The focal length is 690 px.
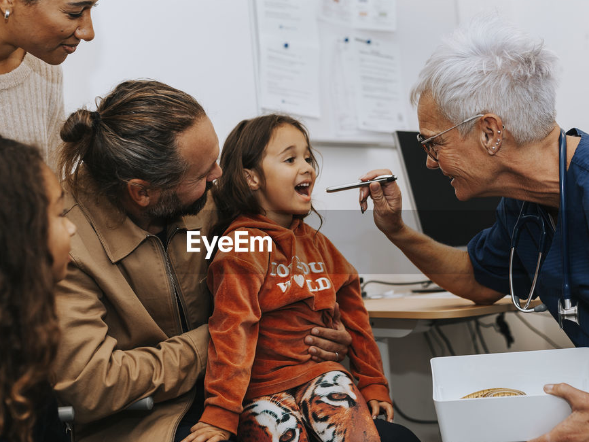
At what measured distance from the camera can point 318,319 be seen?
1.53m

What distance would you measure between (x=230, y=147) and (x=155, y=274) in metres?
0.45

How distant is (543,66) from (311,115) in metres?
1.06

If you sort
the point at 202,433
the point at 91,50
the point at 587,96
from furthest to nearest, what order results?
1. the point at 587,96
2. the point at 91,50
3. the point at 202,433

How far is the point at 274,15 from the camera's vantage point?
2284mm

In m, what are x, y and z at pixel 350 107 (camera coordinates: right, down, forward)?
(0.20, -0.40, 2.42)

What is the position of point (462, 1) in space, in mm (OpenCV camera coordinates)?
(680, -887, 2804)

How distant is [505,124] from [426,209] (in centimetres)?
83

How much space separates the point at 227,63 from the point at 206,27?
4.9 inches

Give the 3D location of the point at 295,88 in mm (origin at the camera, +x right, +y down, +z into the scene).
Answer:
(2, -439, 2282)

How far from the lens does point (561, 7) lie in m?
2.87

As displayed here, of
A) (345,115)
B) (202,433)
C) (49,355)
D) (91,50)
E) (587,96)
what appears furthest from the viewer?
(587,96)

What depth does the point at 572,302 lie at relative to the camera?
1.29 meters

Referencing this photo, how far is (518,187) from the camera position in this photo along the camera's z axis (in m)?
1.36

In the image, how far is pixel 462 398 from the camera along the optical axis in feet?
3.97

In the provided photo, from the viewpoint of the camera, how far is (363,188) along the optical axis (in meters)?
1.66

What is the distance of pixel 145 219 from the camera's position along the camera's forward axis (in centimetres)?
145

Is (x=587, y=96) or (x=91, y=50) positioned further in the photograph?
(x=587, y=96)

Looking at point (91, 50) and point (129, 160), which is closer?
point (129, 160)

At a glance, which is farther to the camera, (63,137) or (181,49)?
(181,49)

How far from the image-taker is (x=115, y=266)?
52.4 inches

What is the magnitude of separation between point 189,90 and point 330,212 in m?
0.60

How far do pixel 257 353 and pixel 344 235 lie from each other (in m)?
0.91
